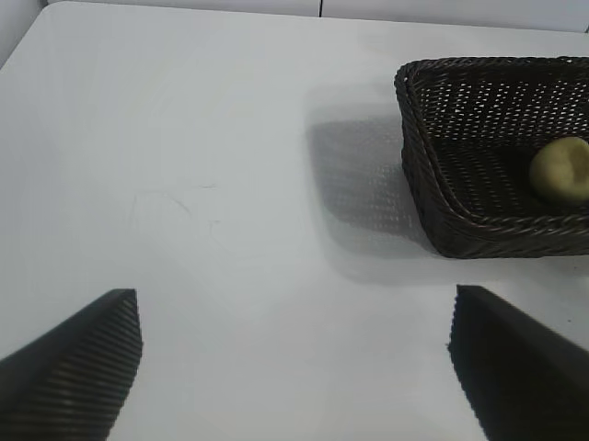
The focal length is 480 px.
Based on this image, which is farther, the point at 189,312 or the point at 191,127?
the point at 191,127

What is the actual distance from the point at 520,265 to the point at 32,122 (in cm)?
50.7

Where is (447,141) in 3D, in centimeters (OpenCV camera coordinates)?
(16.0, -7.2, 51.6)

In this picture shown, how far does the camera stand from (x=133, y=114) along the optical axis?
0.526 m

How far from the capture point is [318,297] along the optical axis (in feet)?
1.300

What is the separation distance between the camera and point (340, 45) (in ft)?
2.107

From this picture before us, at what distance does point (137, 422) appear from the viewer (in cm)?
32.2

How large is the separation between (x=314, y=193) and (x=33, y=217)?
0.257 metres

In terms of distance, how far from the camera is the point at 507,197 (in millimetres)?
465

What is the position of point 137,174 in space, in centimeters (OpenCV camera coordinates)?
(-16.0, -3.4, 47.1)

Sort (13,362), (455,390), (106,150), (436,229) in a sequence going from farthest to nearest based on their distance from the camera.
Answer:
(106,150) → (436,229) → (455,390) → (13,362)

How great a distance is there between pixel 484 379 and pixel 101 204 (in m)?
0.405

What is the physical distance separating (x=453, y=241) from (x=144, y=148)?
1.044ft

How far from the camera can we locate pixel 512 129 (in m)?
0.516

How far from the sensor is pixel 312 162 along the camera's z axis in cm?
50.0

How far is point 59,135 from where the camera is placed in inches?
19.52

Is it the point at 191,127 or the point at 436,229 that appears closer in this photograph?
the point at 436,229

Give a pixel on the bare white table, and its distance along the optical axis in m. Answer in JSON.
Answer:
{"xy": [184, 183], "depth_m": 0.468}
